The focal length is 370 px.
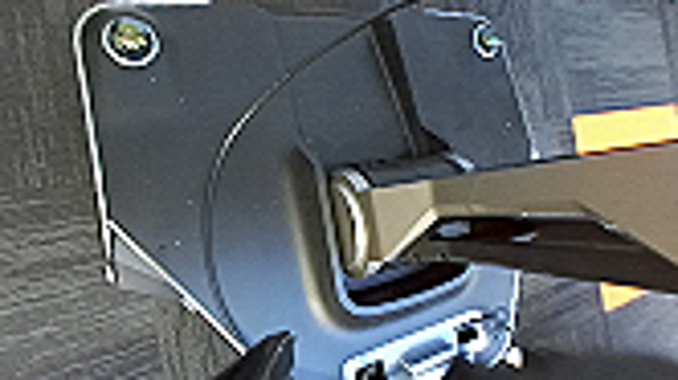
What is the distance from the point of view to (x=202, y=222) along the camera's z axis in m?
0.40

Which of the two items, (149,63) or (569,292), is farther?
(569,292)

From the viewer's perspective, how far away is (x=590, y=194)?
0.20 m

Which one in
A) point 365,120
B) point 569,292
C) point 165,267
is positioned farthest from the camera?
point 569,292

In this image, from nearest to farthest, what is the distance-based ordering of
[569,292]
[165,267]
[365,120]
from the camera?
[165,267]
[365,120]
[569,292]

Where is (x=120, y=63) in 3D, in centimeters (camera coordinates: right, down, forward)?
(-23.8, -13.8, 39.8)

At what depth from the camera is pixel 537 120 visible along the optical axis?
1.11 metres

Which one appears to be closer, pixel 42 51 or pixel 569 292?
pixel 42 51

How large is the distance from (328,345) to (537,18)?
118.3 cm

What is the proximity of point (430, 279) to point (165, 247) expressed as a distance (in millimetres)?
342

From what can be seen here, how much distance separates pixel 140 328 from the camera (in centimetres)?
62.1

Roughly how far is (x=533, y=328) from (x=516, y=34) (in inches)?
34.41

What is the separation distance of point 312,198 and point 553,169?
27.3 cm

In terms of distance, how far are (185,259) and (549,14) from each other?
4.251ft

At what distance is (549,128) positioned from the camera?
3.710 ft

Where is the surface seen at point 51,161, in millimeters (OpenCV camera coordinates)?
(-469, -47, 589)

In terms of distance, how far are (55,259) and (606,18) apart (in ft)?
5.62

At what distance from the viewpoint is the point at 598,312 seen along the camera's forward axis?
3.936 ft

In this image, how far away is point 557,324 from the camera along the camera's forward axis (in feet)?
3.68

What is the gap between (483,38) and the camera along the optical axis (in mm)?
635

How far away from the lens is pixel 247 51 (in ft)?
1.54

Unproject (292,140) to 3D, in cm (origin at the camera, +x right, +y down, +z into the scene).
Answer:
(-6.0, -6.2, 46.8)

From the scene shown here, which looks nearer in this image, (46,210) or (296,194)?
(296,194)
